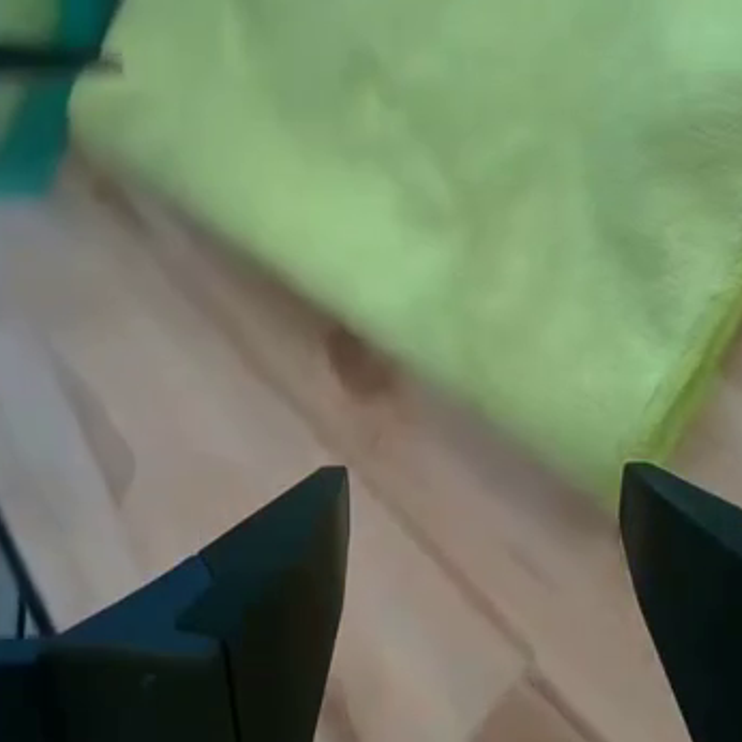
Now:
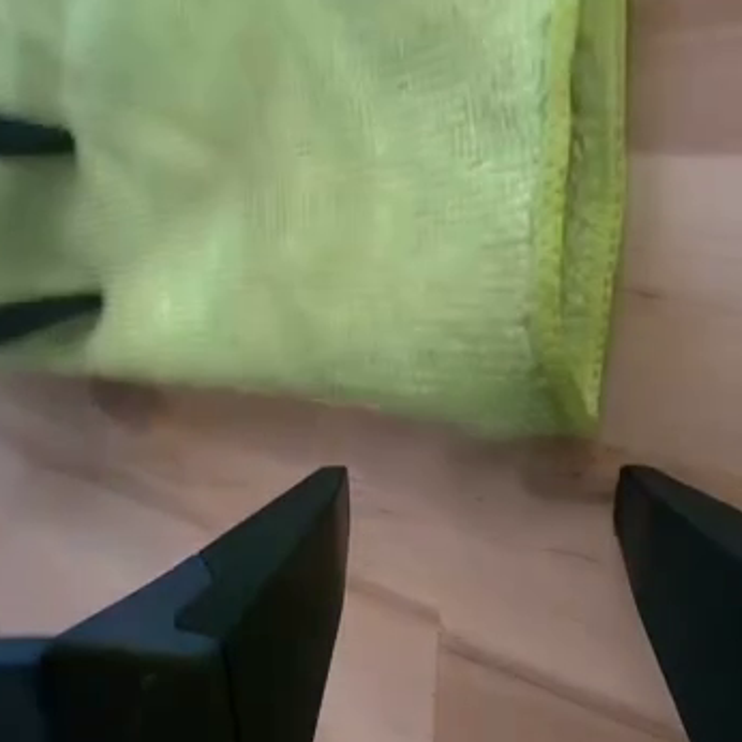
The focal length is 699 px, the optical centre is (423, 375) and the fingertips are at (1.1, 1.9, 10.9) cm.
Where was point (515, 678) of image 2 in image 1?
[572, 727]
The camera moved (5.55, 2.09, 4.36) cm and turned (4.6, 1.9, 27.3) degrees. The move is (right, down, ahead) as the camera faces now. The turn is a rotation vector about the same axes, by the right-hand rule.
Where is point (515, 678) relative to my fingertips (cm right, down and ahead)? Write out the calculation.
In image 1: (572, 727)
Lens distortion: small
With the camera's turn undone = (572, 727) rotated by (-4.6, -1.9, -27.3) degrees = (716, 687)
Shift in x = 716 - 515 = 201 px
Pixels from centre = 716 - 423 = 293 px
Depth = (focal length * move right - pixels from centre * move ahead) / shift = (699 * 5.55 - 293 * 4.36) / 201 = (3879.45 - 1277.48) / 201 = 2601.97 / 201 = 12.9 cm
Right of the camera = (x - centre x) * depth / focal length = (515 - 423) * 12.9 / 699 = 1.7 cm
Down from the camera = (y - centre y) * depth / focal length = (678 - 375) * 12.9 / 699 = 5.6 cm
From the fingertips = (right, down, depth) - fingertips = (1.7, 5.6, 12.9) - (1.1, 1.9, 10.9) = (0.6, 3.7, 2.0) cm
Would the fingertips close on that exact spot? no
